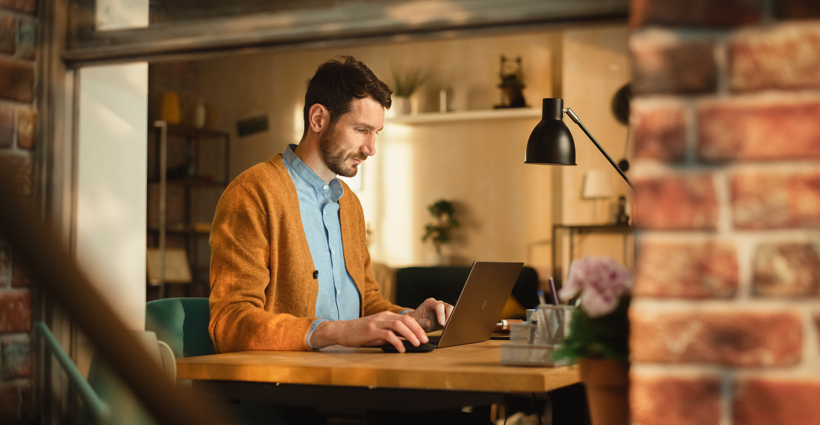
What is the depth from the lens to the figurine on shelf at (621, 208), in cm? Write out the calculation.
Opposite edges: (624, 195), (621, 225)
Real span across the view ~ 24.1 cm
Apparent span = sqrt((624 - 621)**2 + (225 - 195)**2) = 30 px
Focal length ~ 720 px
Depth = focal length * real span / apparent span = 720 * 24.1 / 30 = 578.4 cm
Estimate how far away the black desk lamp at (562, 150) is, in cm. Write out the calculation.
Opposite edges: (524, 158), (633, 185)
Real span across the view ~ 35.9 cm
Apparent span = sqrt((633 - 524)**2 + (185 - 158)**2) = 112 px
Depth = focal length * real span / apparent span = 720 * 35.9 / 112 = 230.8 cm
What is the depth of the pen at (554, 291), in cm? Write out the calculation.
Opposite edges: (549, 277), (557, 305)
Real span across the view ~ 6.0 cm
Apparent span = sqrt((557 - 549)**2 + (305 - 277)**2) = 29 px
Depth = focal length * real span / apparent span = 720 * 6.0 / 29 = 149.0 cm
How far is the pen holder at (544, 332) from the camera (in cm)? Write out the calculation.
Opposite edges: (500, 362), (575, 307)
Real span across the view ~ 18.8 cm
Apparent span = sqrt((575 - 500)**2 + (362 - 307)**2) = 93 px
Depth = focal length * real span / apparent span = 720 * 18.8 / 93 = 145.5 cm
